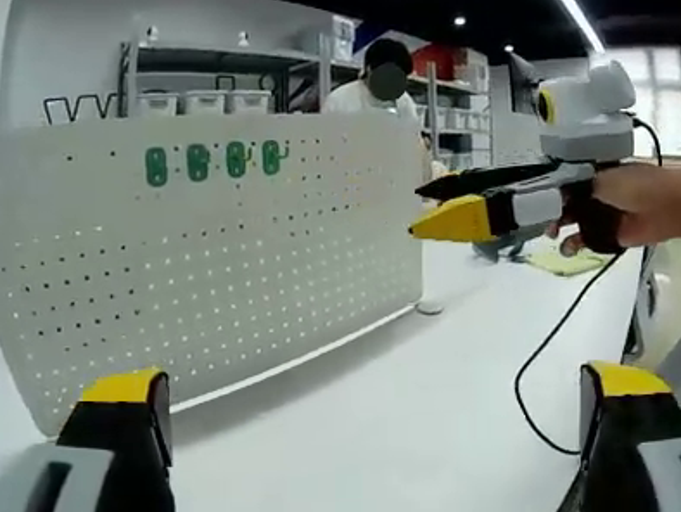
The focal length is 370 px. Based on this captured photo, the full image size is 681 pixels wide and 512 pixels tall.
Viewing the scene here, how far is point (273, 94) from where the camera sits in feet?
9.859

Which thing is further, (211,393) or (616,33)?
(616,33)

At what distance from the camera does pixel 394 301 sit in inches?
27.18

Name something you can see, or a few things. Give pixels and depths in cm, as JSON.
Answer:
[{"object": "white table", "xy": [377, 436], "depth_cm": 39.3}, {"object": "white perforated mounting plate", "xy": [187, 265], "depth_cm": 41.9}]

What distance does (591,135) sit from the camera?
197 mm

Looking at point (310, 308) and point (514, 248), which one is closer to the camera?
point (310, 308)

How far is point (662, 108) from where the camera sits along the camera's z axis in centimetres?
344.8

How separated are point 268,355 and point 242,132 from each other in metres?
0.314

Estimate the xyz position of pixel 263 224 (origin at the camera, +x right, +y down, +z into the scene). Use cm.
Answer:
(-10.2, -4.1, 47.7)

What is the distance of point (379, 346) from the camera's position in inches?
23.56

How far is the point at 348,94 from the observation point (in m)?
1.624

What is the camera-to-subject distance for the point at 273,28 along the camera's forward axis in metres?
2.863

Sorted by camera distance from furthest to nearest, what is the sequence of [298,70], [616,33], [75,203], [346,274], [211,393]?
[616,33], [298,70], [346,274], [211,393], [75,203]

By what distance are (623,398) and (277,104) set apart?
131.43 inches

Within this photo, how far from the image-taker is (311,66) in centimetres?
280.6

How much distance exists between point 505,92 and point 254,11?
4102 mm

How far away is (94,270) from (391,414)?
389 millimetres

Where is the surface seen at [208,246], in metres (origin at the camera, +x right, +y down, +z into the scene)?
(-0.163, -0.008, 0.431)
